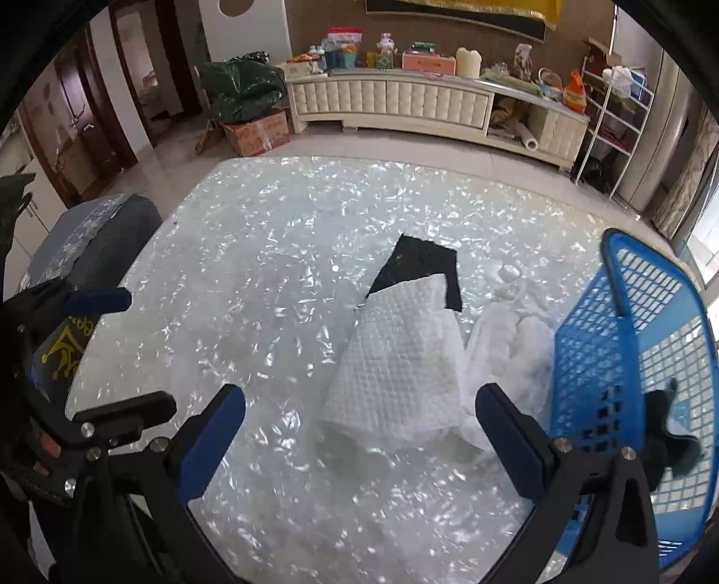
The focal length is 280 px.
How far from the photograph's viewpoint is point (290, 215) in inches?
13.85

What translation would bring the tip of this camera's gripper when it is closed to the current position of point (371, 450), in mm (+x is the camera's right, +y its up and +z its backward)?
(8, -80, -70)

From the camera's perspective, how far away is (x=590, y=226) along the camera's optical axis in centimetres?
32.9

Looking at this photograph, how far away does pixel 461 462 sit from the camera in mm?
187

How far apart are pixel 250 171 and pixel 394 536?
555 millimetres

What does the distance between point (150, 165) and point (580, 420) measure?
275.6 centimetres

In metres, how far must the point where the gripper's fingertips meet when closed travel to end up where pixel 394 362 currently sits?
0.052

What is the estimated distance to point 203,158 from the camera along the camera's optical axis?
1.419m

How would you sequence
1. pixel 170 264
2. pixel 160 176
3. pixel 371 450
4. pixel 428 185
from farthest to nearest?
pixel 160 176, pixel 428 185, pixel 170 264, pixel 371 450

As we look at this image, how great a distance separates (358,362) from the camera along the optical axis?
0.197 meters

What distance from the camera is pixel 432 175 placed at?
39.1 centimetres

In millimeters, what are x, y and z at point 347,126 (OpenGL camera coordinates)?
(-79, 1021, -1338)

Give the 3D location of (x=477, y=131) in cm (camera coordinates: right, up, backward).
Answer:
(62.5, 92.9, -116.5)

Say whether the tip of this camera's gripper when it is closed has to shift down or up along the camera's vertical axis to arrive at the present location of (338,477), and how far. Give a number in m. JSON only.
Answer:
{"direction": "down", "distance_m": 0.101}

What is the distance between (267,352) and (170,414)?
14.7 cm

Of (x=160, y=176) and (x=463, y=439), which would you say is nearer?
(x=463, y=439)

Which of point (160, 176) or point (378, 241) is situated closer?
point (378, 241)

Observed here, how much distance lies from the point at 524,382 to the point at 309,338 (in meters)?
0.196

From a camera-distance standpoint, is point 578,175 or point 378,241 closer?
point 378,241

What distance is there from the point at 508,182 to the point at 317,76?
1112 mm

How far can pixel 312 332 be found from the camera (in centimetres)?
25.8

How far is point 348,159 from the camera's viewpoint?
1.396 feet

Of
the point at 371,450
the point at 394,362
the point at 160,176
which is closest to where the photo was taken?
the point at 394,362

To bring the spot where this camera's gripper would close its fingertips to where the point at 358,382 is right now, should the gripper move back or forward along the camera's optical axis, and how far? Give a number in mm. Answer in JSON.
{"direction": "forward", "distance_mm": 54}

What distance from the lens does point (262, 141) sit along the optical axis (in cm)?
125.5

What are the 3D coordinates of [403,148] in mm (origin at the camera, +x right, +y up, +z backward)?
(219, 800, -1232)

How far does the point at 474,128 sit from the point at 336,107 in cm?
76.4
